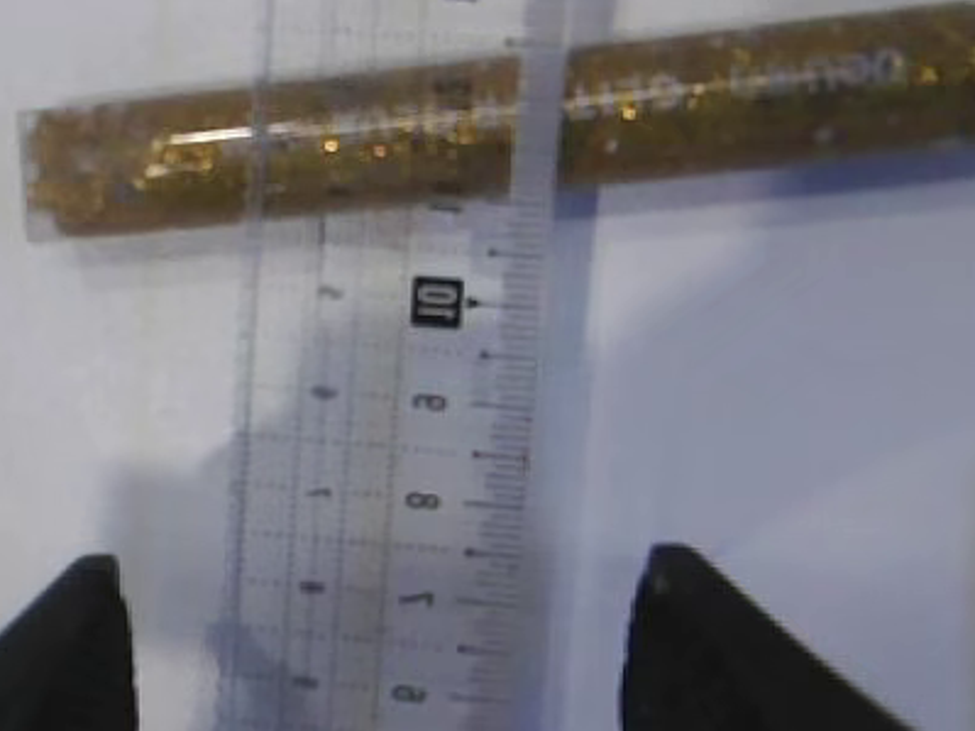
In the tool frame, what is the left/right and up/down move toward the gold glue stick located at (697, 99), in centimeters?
The sideways and vertical offset from the gripper's axis to the gold glue stick located at (697, 99) is 3.2 cm right and 4.6 cm up.
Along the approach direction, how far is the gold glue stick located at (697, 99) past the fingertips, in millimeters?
14 mm along the approach axis.
